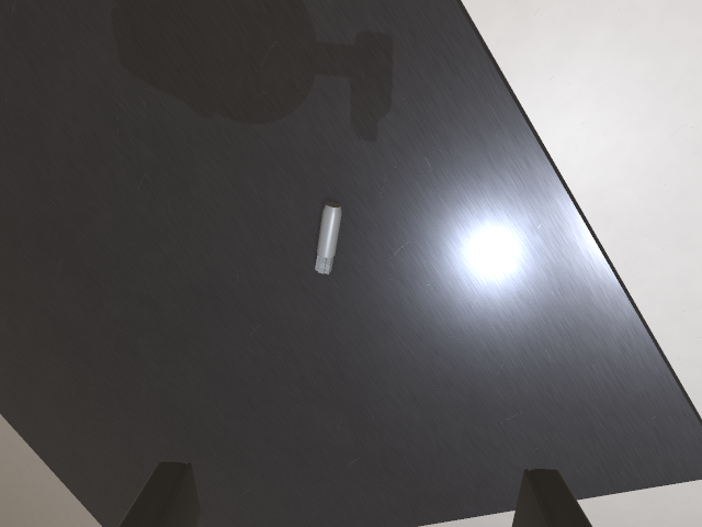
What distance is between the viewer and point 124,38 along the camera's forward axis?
0.329m

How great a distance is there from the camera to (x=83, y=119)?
37.2 cm

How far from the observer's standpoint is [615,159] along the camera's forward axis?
3.217 ft

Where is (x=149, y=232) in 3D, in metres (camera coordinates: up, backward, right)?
(0.029, -0.398, -0.189)

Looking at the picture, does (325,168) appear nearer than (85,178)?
Yes

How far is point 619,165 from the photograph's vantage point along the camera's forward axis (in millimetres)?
983

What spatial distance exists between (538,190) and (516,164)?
0.88 inches

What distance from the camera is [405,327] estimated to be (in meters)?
0.347

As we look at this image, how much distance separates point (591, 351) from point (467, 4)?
924 mm

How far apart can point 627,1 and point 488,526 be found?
1651 mm

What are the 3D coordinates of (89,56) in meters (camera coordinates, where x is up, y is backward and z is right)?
(0.168, -0.345, -0.213)

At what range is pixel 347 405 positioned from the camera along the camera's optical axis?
40.2 cm

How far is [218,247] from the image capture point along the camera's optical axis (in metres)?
0.378

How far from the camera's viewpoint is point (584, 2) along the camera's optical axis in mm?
890

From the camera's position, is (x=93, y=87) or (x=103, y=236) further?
(x=103, y=236)

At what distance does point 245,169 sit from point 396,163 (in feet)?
0.405

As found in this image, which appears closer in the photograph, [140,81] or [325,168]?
[325,168]
